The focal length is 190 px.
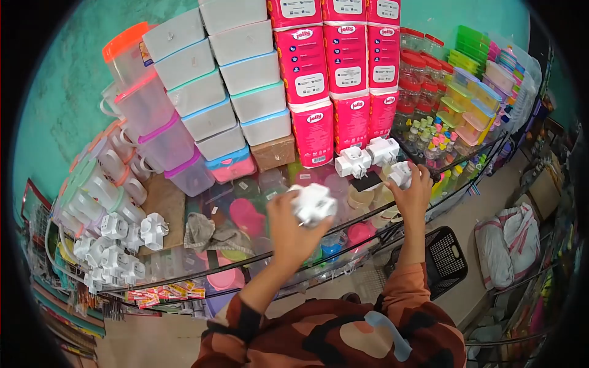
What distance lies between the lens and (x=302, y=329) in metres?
0.258

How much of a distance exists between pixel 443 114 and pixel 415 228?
55.4 centimetres

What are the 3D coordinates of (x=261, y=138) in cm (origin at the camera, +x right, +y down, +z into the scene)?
(-9.6, -12.0, 42.3)

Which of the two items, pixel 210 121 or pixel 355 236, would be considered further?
pixel 355 236

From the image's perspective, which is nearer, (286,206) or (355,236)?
(286,206)

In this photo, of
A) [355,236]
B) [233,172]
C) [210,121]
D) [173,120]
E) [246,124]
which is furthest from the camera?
[355,236]

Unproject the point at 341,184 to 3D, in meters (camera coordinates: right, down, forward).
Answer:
(0.104, -0.015, 0.497)

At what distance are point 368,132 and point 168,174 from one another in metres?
0.546

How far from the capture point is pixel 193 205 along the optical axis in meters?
0.676

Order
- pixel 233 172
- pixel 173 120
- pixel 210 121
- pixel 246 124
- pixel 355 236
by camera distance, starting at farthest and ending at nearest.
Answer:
1. pixel 355 236
2. pixel 233 172
3. pixel 246 124
4. pixel 210 121
5. pixel 173 120

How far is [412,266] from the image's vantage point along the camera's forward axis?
315 millimetres

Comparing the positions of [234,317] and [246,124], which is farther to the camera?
[246,124]

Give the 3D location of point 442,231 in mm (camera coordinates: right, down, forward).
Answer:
(1015, 307, 1066)

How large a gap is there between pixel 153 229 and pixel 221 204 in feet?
0.847

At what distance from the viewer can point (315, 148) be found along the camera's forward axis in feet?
1.504

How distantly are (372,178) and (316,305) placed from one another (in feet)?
1.124

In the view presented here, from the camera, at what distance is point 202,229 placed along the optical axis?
0.369m

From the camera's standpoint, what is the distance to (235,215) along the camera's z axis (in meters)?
0.502

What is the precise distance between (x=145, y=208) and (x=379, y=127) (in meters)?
0.762

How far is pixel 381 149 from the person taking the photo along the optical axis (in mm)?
457

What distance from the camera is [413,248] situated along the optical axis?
32.4 cm

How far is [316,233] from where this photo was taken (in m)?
0.303

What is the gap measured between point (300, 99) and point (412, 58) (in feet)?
1.347
